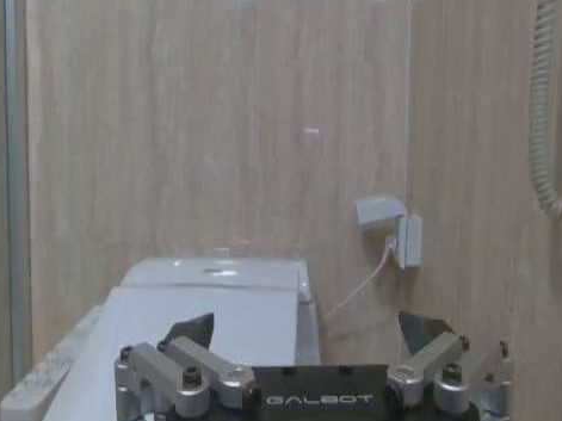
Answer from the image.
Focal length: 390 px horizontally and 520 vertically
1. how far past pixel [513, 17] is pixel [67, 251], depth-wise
It's 0.582 m deeper.
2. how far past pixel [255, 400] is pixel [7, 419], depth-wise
It's 0.488 m deeper.
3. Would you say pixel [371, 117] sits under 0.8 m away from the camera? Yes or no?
No.
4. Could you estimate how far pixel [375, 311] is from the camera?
It's about 1.070 m away.
